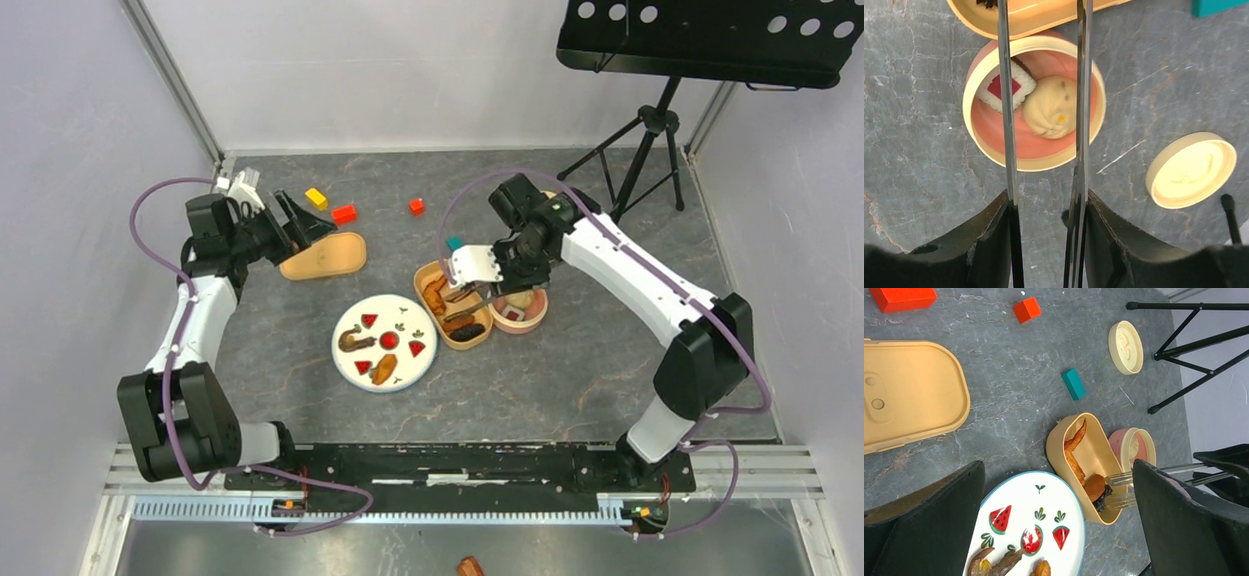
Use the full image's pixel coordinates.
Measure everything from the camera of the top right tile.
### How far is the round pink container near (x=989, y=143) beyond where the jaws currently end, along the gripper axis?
9.0 cm

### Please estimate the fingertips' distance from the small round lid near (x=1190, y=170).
30.0 cm

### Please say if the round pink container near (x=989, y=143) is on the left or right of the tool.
left

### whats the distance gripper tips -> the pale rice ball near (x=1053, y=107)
11.6 cm

